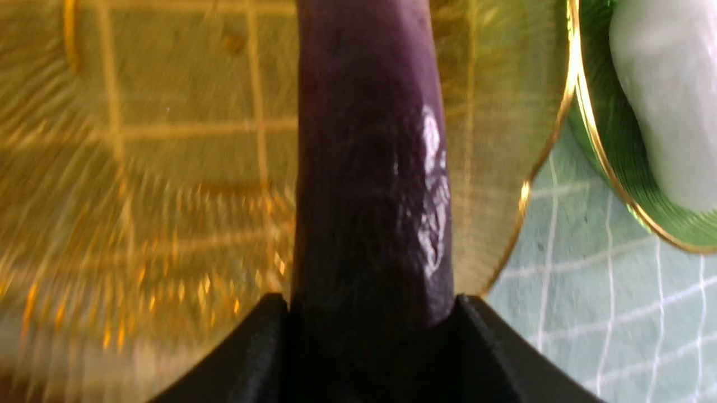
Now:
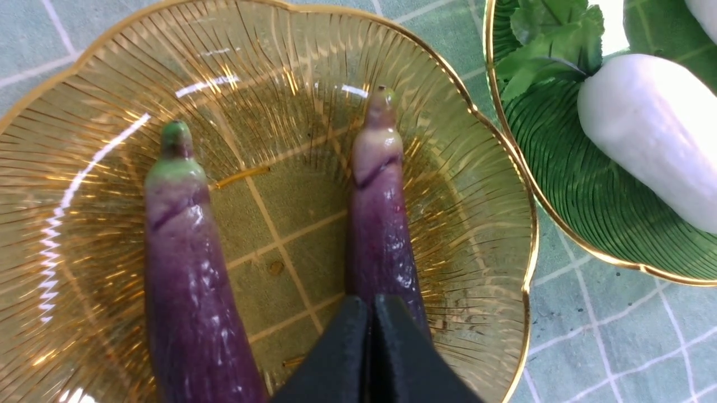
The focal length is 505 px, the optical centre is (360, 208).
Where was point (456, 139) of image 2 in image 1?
out of view
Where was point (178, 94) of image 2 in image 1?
out of view
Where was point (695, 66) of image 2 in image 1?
hidden
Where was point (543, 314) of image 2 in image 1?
hidden
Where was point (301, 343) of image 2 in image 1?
[232, 163]
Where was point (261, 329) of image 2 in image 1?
[183, 120]
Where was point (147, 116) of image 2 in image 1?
out of view
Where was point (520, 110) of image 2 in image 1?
out of view
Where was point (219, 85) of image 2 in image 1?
out of view
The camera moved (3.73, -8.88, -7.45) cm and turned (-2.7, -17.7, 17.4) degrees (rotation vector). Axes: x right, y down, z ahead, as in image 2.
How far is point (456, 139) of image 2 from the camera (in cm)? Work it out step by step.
Same point in image 1: out of view, so can't triangulate
Depth ~ 24.2 cm
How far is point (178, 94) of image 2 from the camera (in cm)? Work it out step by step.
Same point in image 1: out of view, so can't triangulate
Depth ~ 22.0 cm
